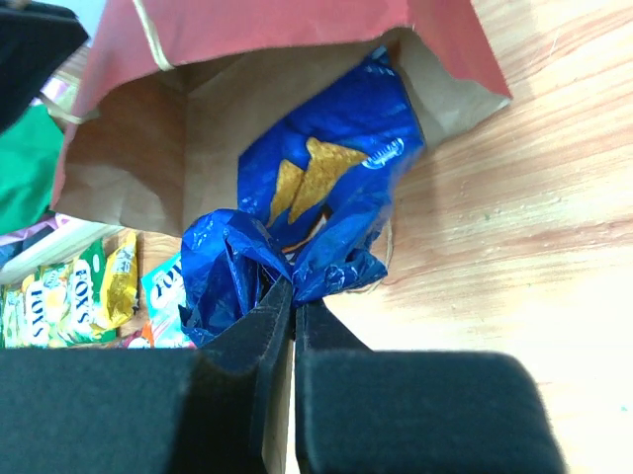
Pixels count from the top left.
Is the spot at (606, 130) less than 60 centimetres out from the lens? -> Yes.
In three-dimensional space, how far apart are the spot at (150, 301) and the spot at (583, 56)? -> 460 millimetres.
